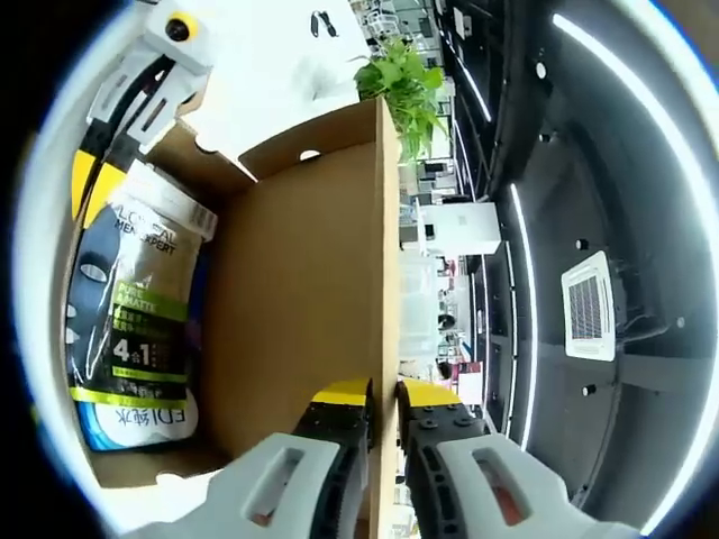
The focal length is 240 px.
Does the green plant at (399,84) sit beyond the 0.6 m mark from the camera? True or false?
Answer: false
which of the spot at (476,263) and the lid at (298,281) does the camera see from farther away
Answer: the spot at (476,263)
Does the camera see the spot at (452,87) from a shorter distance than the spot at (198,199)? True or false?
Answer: false
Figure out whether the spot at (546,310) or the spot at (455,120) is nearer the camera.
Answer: the spot at (546,310)
